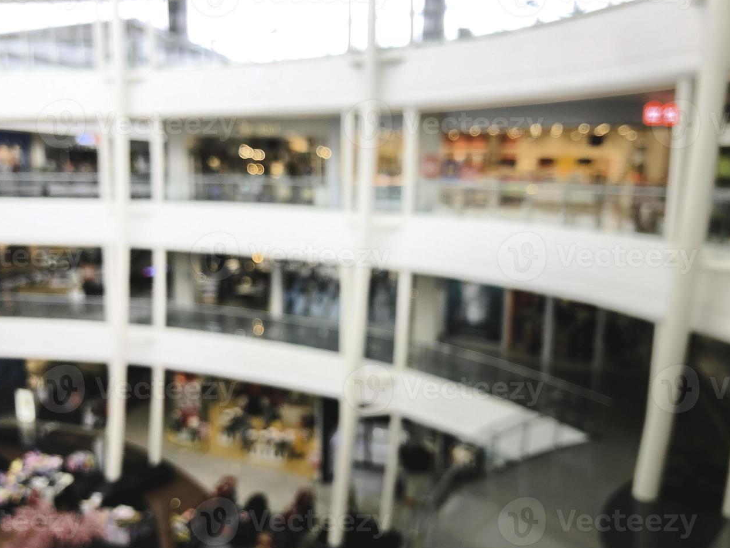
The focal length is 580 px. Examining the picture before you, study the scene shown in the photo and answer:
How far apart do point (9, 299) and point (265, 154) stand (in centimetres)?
628

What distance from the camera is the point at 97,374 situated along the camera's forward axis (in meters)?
14.3

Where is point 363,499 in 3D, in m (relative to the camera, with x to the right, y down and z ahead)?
(-0.03, 4.29, 11.13)

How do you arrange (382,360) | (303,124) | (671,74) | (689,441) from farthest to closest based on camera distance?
1. (303,124)
2. (382,360)
3. (689,441)
4. (671,74)

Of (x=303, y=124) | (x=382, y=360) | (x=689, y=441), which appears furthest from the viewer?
(x=303, y=124)

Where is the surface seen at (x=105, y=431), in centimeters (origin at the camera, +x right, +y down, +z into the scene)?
(-592, 359, 1330)

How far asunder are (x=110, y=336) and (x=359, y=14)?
747cm

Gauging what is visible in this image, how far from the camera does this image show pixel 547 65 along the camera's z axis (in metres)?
7.50

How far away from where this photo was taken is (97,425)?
13.6 metres

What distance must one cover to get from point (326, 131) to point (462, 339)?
5189 mm

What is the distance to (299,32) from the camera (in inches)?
382

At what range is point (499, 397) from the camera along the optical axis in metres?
8.87

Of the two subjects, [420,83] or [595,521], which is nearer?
[595,521]

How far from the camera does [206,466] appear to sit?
493 inches

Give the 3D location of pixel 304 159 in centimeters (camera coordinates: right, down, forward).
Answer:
(-139, -262, 1339)

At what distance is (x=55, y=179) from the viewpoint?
37.4ft

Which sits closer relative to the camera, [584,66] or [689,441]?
[584,66]

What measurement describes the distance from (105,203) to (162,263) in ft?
4.99

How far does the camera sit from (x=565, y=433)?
8.34m

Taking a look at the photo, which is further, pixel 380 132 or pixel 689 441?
pixel 380 132

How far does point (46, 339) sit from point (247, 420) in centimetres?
453

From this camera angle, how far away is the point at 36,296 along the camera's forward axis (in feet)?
41.0

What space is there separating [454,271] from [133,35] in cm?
752
